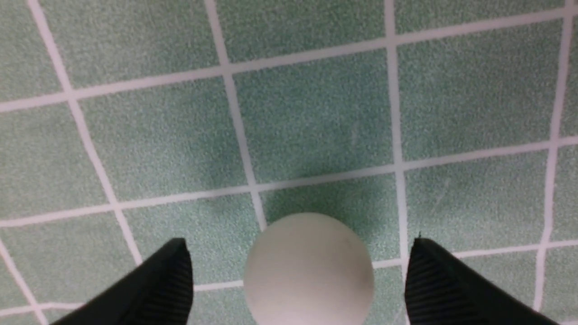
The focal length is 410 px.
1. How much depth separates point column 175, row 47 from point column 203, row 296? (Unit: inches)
1.6 in.
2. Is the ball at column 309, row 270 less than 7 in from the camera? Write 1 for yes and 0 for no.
1
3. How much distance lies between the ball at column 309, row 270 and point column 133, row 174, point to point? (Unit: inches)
2.5 in.
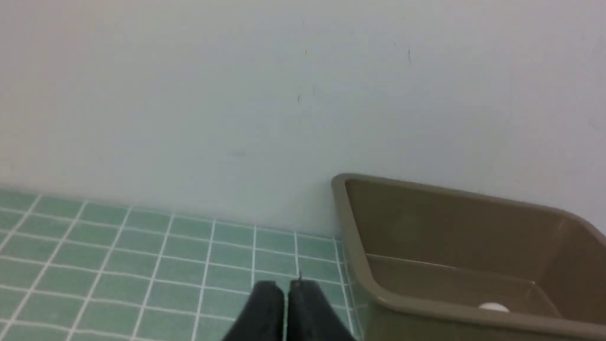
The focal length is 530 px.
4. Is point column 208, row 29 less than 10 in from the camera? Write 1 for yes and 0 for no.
0
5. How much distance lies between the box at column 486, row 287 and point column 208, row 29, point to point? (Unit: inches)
16.4 in.
